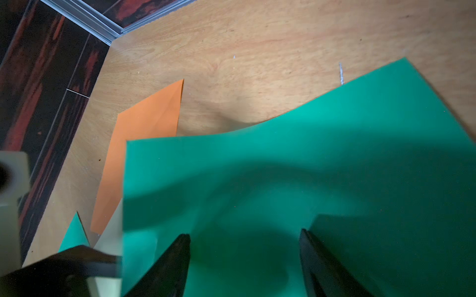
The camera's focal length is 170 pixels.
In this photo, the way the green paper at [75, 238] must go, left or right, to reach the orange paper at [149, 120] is right.
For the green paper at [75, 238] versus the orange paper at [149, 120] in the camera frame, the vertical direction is down.
